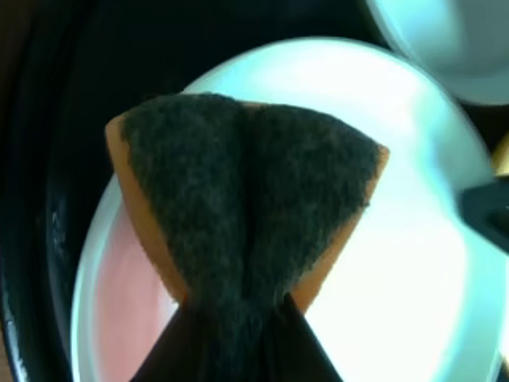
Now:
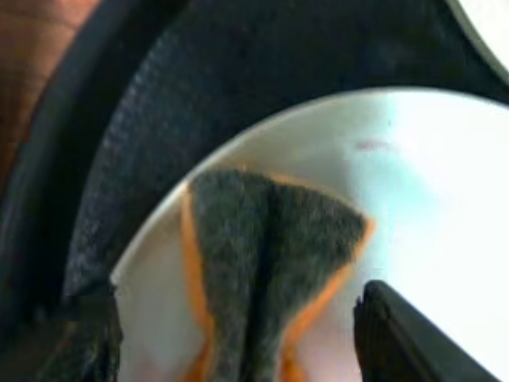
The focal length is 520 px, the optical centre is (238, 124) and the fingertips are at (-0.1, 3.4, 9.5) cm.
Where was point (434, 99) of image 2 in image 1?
[339, 49]
